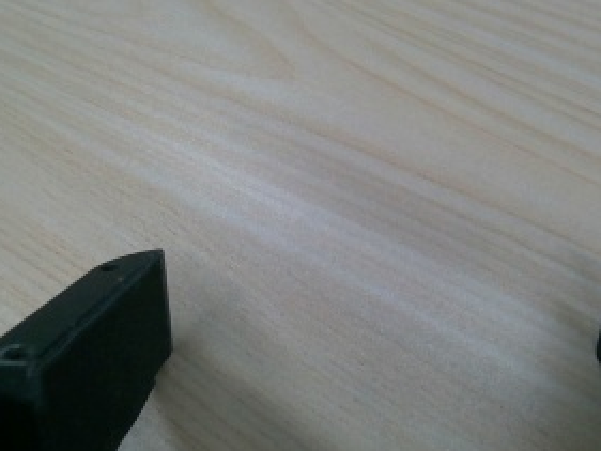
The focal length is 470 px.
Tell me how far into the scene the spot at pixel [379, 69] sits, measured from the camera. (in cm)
13.7cm
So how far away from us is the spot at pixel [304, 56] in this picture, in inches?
5.6in
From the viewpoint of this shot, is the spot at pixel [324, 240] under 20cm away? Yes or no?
yes
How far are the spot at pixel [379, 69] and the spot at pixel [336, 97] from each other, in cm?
1.7cm
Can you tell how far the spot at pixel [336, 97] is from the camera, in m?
0.133m
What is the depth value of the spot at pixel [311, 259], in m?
0.109m
